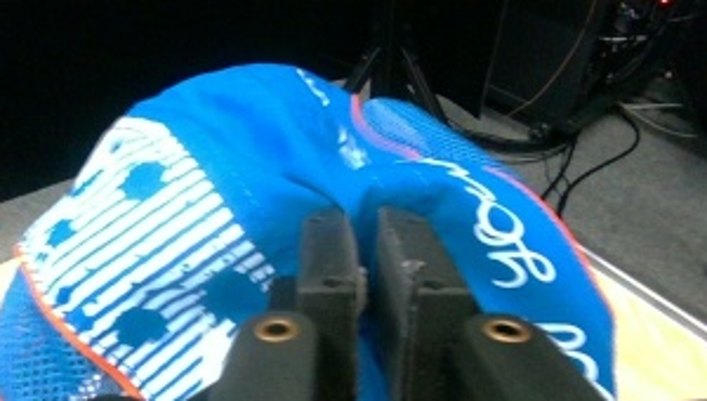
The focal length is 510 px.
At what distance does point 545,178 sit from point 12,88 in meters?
1.398

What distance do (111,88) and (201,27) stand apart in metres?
0.263

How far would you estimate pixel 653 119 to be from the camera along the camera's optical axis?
178.7cm

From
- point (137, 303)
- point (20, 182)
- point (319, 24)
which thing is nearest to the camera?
point (137, 303)

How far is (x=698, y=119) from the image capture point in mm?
1544

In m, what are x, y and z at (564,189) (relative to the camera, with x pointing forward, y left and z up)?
(1.508, -0.593, 0.028)

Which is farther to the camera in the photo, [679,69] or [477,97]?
[679,69]

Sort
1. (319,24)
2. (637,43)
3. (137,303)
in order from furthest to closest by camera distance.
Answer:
1. (637,43)
2. (319,24)
3. (137,303)

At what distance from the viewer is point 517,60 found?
148.2 cm

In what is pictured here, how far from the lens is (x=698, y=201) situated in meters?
1.479

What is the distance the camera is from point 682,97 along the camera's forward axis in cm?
168.2

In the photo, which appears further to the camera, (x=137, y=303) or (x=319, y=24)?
(x=319, y=24)

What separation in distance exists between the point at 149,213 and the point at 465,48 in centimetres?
144.5

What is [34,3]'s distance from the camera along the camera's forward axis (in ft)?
3.305

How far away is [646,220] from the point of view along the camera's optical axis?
55.87 inches

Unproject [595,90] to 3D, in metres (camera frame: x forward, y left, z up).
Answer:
(1.686, -0.750, 0.340)

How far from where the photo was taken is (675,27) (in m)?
1.700

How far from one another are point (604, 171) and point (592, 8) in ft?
1.653

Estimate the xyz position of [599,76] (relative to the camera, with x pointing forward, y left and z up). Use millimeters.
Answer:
(1663, -753, 378)

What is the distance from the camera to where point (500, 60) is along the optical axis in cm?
152.8

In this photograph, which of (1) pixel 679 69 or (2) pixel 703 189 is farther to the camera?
(1) pixel 679 69

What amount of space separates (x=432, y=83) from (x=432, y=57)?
8.3cm

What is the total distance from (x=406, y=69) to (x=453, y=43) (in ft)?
0.515
